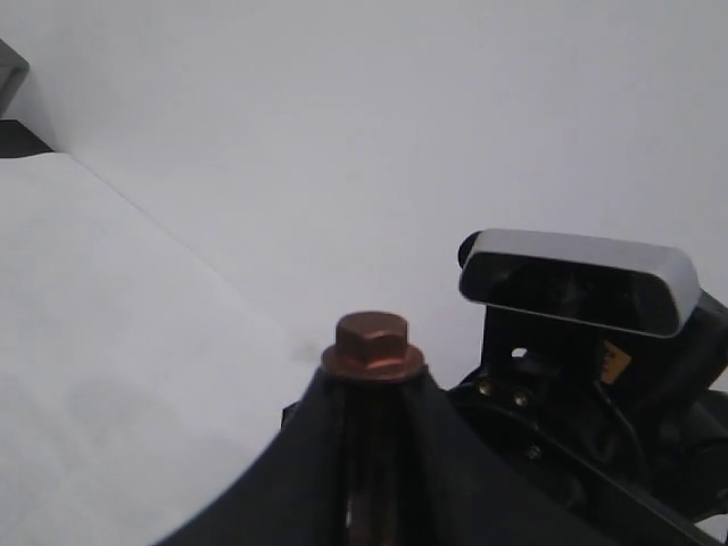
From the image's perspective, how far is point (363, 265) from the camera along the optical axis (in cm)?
59.1

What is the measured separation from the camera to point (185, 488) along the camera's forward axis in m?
0.43

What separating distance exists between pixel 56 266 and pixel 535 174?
436 millimetres

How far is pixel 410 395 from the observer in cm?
9.9

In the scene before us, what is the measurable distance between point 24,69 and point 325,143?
0.33m

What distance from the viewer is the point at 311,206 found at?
58.0 cm

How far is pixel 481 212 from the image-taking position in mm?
538

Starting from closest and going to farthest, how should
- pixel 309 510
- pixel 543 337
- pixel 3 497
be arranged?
pixel 309 510 → pixel 543 337 → pixel 3 497

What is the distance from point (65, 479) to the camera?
1.208 ft

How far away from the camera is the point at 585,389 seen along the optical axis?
0.20m

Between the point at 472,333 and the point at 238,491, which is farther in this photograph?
the point at 472,333

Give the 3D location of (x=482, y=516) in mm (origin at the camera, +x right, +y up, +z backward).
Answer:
(14, -31, -66)

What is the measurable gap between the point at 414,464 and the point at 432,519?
0.056 ft

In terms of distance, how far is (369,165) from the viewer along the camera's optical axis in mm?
551

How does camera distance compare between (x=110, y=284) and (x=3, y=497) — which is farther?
(x=110, y=284)

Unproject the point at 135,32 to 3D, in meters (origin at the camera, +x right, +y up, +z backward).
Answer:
(-0.225, 0.213, -0.558)

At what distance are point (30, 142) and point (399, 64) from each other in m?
0.40

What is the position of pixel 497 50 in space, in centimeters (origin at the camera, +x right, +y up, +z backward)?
(11.4, 17.0, -48.6)

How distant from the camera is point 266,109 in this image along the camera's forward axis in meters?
0.56

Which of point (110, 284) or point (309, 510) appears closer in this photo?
point (309, 510)

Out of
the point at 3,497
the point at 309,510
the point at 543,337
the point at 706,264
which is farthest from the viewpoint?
the point at 706,264

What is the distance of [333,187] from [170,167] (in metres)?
0.18

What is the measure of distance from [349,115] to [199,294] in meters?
0.25
